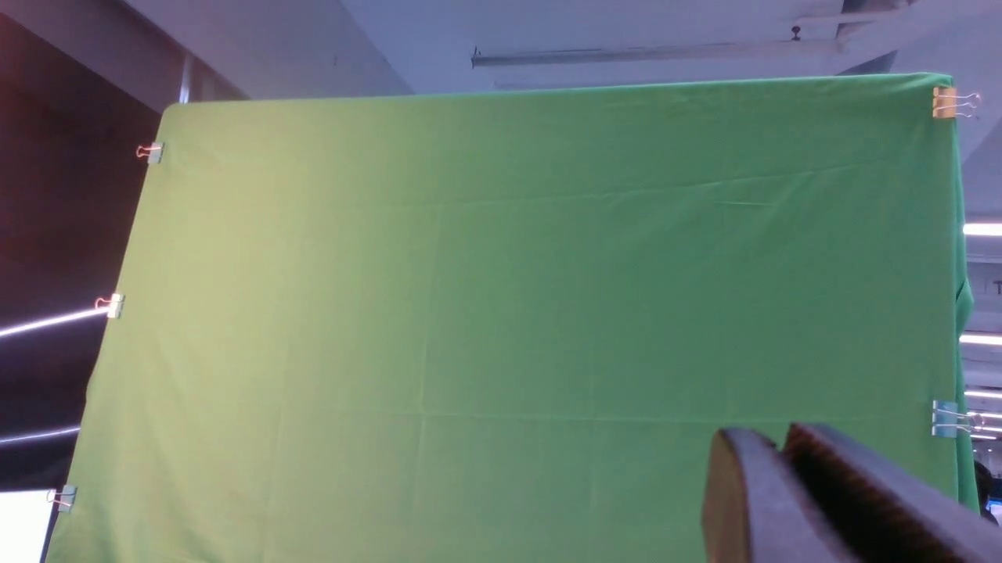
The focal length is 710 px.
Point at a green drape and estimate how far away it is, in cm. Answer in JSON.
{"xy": [509, 312], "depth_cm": 78.7}
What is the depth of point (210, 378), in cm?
87.9
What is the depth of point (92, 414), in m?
0.911
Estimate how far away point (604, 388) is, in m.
0.736
